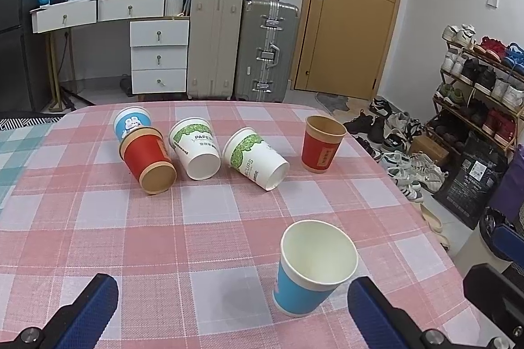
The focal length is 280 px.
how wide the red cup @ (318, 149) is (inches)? Approximately 2.4 inches.
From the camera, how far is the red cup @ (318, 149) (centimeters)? The red cup @ (318, 149) sits about 44.8 centimeters away.
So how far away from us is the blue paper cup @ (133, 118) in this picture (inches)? Roughly 17.4 inches from the viewpoint.
